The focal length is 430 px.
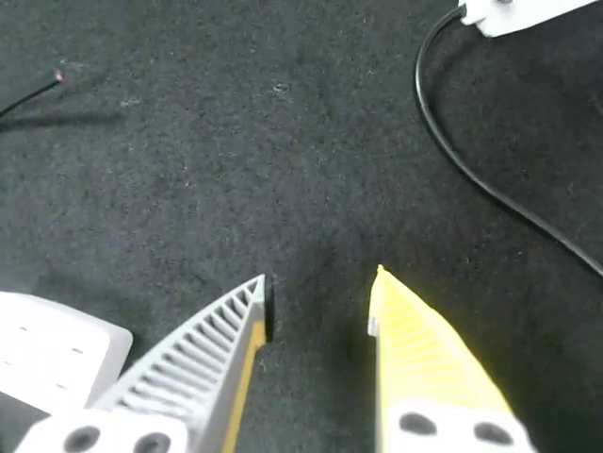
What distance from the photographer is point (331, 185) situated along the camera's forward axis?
16.5cm

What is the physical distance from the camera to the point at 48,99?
19.4 centimetres

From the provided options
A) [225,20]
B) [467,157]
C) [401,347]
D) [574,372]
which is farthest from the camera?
[225,20]

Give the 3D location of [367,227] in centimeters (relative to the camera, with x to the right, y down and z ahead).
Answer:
(2.9, 0.2, 15.9)

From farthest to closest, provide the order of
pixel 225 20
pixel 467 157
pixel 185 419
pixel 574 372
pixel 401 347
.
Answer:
pixel 225 20, pixel 467 157, pixel 574 372, pixel 401 347, pixel 185 419

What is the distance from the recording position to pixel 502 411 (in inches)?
3.01

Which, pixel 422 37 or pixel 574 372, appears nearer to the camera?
pixel 574 372

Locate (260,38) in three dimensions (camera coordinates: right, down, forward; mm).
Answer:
(-13, -79, 185)

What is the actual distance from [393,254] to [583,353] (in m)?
0.068

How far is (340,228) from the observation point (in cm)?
16.0

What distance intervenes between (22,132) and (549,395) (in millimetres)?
230

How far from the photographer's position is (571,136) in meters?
0.156

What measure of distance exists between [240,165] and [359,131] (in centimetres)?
4.9

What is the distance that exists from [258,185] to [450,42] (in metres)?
0.096

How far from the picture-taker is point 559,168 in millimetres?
154

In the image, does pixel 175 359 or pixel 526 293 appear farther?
pixel 526 293

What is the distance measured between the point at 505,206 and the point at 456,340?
7.5 centimetres

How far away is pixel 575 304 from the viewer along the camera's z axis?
0.469ft

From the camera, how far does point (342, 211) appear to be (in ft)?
0.530

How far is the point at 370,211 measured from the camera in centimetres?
16.0

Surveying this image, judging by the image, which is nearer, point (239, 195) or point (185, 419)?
point (185, 419)

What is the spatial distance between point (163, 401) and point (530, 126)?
154mm

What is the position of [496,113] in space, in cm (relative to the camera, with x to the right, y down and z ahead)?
(7.8, -4.1, 16.3)
